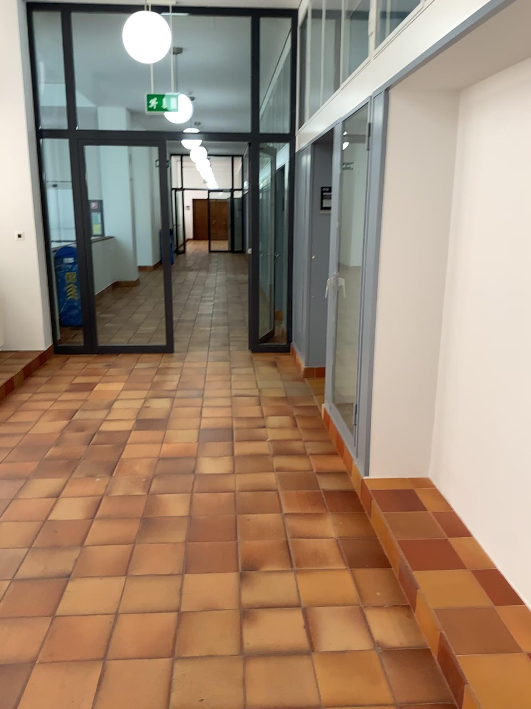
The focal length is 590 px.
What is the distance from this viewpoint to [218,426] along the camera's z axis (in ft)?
14.3

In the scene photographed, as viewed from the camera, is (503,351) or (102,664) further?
(503,351)

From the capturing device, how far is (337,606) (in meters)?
2.41

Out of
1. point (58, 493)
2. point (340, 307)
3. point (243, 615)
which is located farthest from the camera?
point (340, 307)

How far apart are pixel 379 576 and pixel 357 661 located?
0.54m

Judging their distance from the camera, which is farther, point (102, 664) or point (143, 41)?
point (143, 41)

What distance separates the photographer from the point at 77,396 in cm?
499

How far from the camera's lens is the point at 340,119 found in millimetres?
3479

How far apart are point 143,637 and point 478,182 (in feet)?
7.79

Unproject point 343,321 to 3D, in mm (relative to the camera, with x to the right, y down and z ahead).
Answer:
(493, -159, 3688)

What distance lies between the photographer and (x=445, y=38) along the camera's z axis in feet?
6.67

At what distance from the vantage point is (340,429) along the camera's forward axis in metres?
4.04

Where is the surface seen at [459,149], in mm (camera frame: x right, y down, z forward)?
(963, -973, 2904)

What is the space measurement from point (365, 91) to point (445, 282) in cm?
107

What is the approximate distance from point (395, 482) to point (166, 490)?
1.31 meters

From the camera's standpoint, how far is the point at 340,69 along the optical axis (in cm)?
419

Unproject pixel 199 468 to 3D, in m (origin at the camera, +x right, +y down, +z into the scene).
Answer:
(-0.41, 0.76, 3.69)

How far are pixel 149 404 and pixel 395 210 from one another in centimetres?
266

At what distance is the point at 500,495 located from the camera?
244 cm

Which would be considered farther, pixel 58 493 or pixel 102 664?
pixel 58 493

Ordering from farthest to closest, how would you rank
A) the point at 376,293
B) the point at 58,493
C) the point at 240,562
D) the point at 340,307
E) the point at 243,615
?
the point at 340,307 > the point at 58,493 > the point at 376,293 > the point at 240,562 > the point at 243,615

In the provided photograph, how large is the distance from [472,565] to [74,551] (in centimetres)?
181

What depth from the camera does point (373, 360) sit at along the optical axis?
10.5 ft
